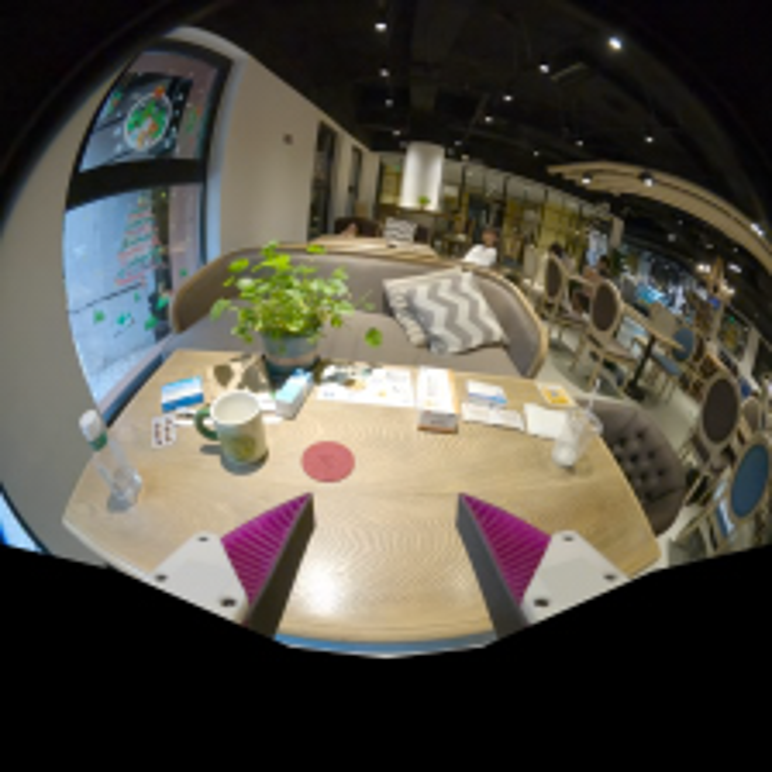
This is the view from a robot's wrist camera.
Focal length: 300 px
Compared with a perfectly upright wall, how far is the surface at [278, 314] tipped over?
25°
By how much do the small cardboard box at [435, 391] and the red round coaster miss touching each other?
14.4cm
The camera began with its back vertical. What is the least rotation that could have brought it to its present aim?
34°
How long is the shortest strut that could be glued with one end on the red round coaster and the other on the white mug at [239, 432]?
6.4cm
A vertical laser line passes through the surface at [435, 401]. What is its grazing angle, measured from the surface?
86°
